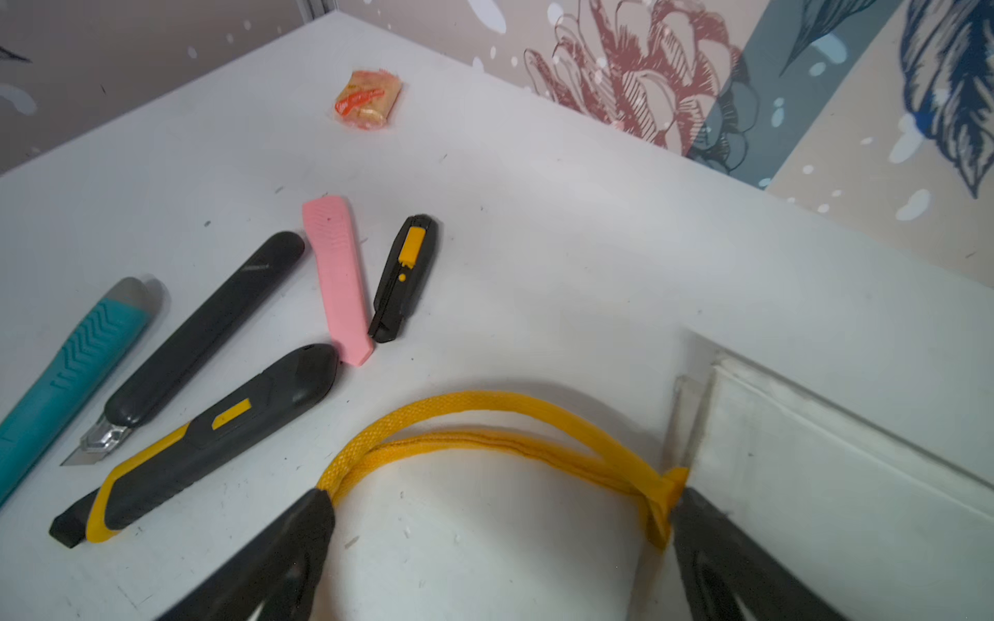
Input: Starting at the orange snack packet near x=364, y=104 in the picture, which direction, right or left, leads horizontally to the yellow handle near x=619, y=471?
Output: right
Input: Which appears later when sweeping across the photo from left to right, the yellow handle or the orange snack packet near x=364, y=104?
Output: the yellow handle
Input: After exchanging the positions of the yellow handle and the orange snack packet near x=364, y=104, would the camera see the orange snack packet near x=364, y=104 as the more distant of the two?
Output: no
Input: Suppose a radar at the camera lens pinged once. Would the echo off the orange snack packet near x=364, y=104 arrive before the echo off the yellow handle?
Output: no
